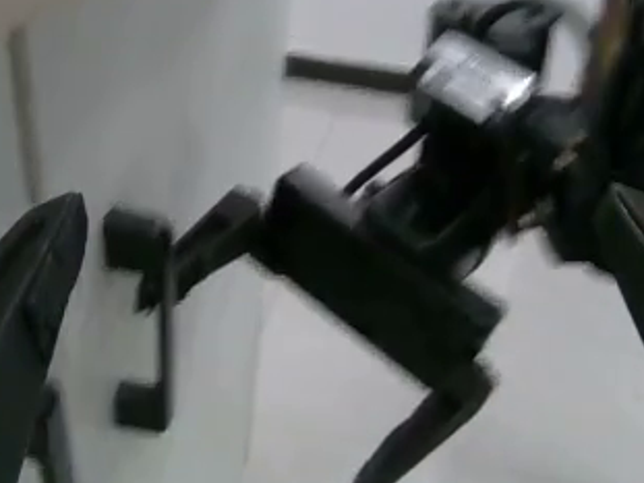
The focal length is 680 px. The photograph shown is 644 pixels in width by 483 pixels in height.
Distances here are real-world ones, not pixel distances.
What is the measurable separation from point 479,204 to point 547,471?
2.742 ft

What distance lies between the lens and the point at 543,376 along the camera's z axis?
115.8cm

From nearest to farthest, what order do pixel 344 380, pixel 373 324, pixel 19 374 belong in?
pixel 19 374, pixel 373 324, pixel 344 380

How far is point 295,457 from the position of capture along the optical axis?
925mm

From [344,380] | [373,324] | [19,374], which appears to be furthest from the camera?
[344,380]

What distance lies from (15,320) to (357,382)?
39.19 inches

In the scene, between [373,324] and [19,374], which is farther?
[373,324]

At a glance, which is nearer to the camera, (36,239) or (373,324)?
(36,239)

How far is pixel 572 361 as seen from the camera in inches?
47.38

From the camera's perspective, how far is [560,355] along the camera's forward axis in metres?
1.214

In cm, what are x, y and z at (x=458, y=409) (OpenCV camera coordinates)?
(5.4, 6.6, 26.7)

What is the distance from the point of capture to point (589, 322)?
1314 mm

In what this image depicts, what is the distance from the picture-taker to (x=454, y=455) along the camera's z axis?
97.9 cm

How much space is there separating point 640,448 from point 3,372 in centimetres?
114.7

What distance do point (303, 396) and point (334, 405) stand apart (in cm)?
4.8

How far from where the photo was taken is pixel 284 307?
3.869ft

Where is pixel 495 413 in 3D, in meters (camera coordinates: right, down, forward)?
(0.272, 0.268, 1.061)

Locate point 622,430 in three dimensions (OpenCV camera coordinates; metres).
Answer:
(0.478, 0.300, 1.084)

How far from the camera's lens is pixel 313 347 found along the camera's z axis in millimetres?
1109

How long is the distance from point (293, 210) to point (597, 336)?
1.137 metres

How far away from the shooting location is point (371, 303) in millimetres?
279

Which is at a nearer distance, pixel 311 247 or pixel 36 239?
pixel 36 239
